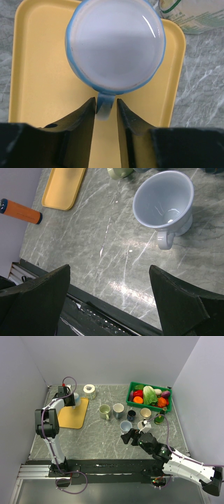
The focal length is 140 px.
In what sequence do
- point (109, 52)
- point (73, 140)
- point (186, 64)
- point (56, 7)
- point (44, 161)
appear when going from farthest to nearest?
point (186, 64) > point (56, 7) > point (109, 52) > point (73, 140) > point (44, 161)

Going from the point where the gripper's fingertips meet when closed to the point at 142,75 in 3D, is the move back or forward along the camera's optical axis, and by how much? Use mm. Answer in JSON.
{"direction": "back", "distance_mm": 49}

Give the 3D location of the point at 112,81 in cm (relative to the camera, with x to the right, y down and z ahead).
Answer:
(0.0, -0.3, 9.8)

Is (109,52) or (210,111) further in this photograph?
(210,111)

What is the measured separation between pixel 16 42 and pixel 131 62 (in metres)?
0.151

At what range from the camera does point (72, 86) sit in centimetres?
19.0

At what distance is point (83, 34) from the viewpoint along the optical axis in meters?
0.091

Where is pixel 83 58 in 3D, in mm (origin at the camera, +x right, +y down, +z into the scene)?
(-19, -18, 93)

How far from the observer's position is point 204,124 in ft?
0.747

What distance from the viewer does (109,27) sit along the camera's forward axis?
0.092 meters

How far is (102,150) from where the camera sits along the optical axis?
20.9 centimetres

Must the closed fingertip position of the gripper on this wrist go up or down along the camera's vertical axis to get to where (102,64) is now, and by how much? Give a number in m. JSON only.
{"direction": "up", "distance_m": 0.032}

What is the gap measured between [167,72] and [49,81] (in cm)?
16.8

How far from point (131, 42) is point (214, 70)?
19.2 cm

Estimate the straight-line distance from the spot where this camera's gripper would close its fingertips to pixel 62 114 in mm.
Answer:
80

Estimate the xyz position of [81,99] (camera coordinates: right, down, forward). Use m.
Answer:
(-0.042, 0.020, 0.194)

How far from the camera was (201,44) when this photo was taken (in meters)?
0.207

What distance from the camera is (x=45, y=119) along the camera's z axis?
0.627ft

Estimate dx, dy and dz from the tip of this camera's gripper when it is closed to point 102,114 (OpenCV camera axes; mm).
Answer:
(-2, 10, -18)

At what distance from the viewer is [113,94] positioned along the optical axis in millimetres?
108

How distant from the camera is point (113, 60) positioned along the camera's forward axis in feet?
0.314

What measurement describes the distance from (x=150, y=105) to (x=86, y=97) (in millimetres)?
96

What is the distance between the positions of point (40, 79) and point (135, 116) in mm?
145

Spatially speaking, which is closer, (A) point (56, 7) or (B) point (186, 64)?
(A) point (56, 7)

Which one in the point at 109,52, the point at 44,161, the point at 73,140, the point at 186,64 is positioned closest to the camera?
the point at 44,161
